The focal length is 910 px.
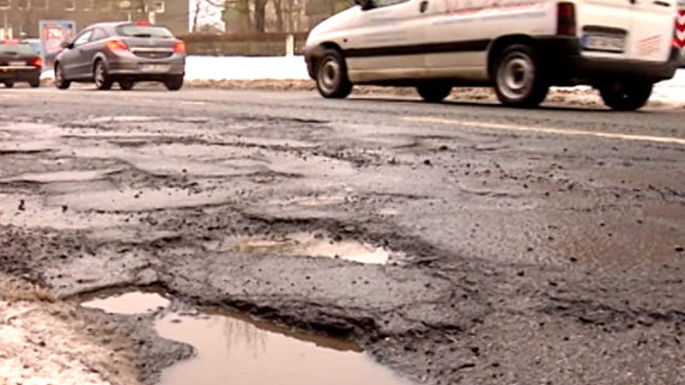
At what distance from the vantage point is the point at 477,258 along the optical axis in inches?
119

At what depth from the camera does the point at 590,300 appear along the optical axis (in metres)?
2.53

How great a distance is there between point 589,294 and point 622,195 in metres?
1.79

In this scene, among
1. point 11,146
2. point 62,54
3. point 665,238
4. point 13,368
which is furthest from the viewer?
point 62,54

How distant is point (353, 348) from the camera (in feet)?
7.38

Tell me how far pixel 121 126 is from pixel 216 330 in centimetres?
582

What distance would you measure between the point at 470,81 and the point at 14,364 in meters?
9.05

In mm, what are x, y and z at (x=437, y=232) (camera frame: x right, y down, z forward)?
(359, 151, 3425)

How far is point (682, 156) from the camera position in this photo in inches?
220

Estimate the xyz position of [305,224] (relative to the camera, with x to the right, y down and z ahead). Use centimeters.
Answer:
(-15, 13, 363)

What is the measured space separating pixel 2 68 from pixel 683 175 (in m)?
21.1

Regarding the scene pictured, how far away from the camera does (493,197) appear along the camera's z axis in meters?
4.18

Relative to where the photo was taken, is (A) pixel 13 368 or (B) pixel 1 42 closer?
(A) pixel 13 368

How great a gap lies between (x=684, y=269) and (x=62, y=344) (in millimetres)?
1879

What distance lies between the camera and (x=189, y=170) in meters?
5.12

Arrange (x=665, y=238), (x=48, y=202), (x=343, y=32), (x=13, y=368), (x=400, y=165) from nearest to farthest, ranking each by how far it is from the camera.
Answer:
(x=13, y=368)
(x=665, y=238)
(x=48, y=202)
(x=400, y=165)
(x=343, y=32)

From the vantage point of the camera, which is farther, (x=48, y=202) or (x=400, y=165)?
(x=400, y=165)

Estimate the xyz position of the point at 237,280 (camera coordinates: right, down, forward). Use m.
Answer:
(-0.32, 0.27, 2.79)

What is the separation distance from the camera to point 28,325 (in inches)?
89.4

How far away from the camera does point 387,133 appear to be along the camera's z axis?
277 inches

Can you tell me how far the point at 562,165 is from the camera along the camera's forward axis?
5.22 meters

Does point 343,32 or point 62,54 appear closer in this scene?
point 343,32

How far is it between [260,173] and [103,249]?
1.84 metres
